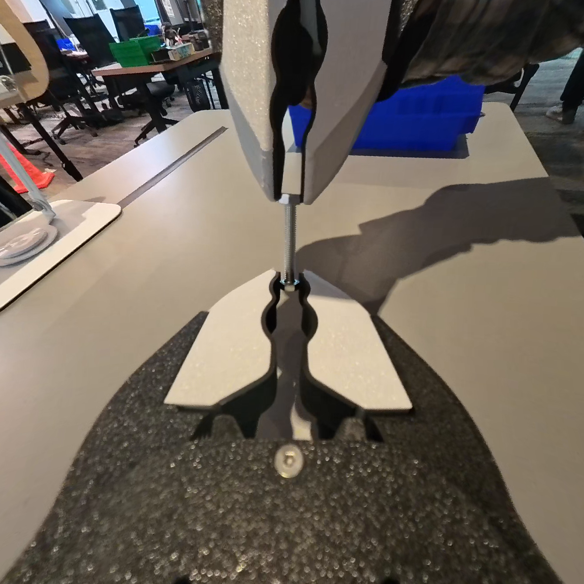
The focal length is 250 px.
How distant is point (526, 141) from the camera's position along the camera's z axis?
0.387 metres

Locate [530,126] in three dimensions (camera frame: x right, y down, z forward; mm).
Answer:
(2011, -1395, 2068)

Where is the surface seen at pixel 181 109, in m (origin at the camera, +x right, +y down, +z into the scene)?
(-1.665, -2.751, 3.690)

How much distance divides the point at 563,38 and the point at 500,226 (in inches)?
5.83

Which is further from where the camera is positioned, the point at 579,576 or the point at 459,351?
the point at 459,351

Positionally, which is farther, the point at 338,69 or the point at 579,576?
the point at 579,576

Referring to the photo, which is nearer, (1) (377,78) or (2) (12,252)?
(1) (377,78)

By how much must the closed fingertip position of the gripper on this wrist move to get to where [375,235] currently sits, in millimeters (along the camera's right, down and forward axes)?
(97, -55, 139)

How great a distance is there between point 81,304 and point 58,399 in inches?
4.09

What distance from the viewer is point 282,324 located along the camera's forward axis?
0.716ft

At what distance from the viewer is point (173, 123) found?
9.405 ft

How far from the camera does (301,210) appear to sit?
33.1cm

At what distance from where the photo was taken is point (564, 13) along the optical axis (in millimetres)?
163

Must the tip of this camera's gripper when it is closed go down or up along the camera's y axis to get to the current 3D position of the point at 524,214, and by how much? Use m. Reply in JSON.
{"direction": "up", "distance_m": 0.078}

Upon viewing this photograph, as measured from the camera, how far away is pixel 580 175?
1551 millimetres

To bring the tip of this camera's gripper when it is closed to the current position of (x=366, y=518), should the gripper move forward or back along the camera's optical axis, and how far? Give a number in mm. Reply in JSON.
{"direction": "back", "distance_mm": 101}

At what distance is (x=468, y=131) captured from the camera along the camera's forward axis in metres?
0.362

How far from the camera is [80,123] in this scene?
351.8cm

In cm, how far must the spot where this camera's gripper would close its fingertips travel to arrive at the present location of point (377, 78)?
9.3

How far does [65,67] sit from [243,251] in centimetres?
459.4

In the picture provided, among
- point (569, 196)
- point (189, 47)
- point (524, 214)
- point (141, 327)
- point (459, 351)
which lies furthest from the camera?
point (189, 47)

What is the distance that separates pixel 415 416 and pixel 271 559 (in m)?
0.043

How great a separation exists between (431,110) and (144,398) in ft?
1.553

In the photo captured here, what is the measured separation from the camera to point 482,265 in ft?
0.775

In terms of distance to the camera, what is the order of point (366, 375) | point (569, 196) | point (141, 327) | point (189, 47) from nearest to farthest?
point (366, 375)
point (141, 327)
point (569, 196)
point (189, 47)

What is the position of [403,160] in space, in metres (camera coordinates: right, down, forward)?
(0.178, -0.210, 0.391)

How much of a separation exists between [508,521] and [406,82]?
0.876ft
